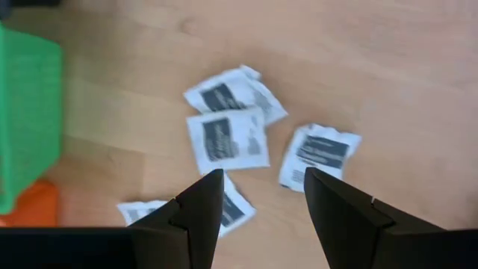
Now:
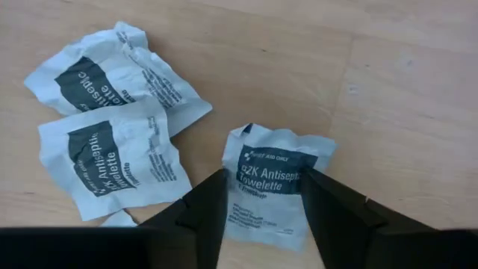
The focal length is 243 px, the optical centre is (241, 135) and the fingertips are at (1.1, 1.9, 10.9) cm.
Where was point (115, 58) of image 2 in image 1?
[240, 84]
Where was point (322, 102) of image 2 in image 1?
[351, 114]
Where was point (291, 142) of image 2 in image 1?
[336, 136]
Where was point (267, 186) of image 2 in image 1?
[318, 159]
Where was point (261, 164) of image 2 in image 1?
[316, 146]
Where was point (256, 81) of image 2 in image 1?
[314, 100]
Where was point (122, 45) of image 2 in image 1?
[247, 79]
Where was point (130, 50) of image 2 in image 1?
[250, 81]
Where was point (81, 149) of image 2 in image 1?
[210, 132]
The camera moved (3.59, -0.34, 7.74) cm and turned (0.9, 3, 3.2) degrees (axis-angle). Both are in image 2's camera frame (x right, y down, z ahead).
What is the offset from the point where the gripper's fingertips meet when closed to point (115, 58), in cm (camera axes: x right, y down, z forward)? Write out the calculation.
Match in image 1: (240, 84)
Lens distortion: small
Without the rotation = (240, 84) rotated by (-0.9, -3, -3.2) degrees = (225, 88)
Disparity in x = 225 - 115 = 110 px
Pixels from centre = 225 - 241 = -16 px
Depth = (focal length × move right - pixels from centre × move ahead) / disparity = (243 × 3.59 - (-16) × 7.74) / 110 = (872.37 - (-123.84)) / 110 = 996.21 / 110 = 9.1 cm
Right of the camera = (x - centre x) × depth / focal length = (115 - 241) × 9.1 / 243 = -4.7 cm
Down from the camera = (y - centre y) × depth / focal length = (58 - 135) × 9.1 / 243 = -2.9 cm
From the fingertips = (right, down, depth) - fingertips = (-4.7, -2.9, 9.1) - (1.1, 1.9, 10.9) = (-5.8, -4.8, -1.8) cm
Would the fingertips close on that exact spot? no
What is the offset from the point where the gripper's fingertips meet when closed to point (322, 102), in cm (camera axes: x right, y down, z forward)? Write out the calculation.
Match in image 1: (351, 114)
Lens distortion: small, but the parallax is too slight for a reliable depth
Depth by eye ≈ 10.1 cm
Right of the camera = (x - centre x) × depth / focal length = (322 - 241) × 10.1 / 243 = 3.4 cm
Down from the camera = (y - centre y) × depth / focal length = (102 - 135) × 10.1 / 243 = -1.4 cm
From the fingertips = (right, down, depth) - fingertips = (3.4, -1.4, 10.1) - (1.1, 1.9, 10.9) = (2.3, -3.3, -0.8) cm
Would the fingertips close on that exact spot? no
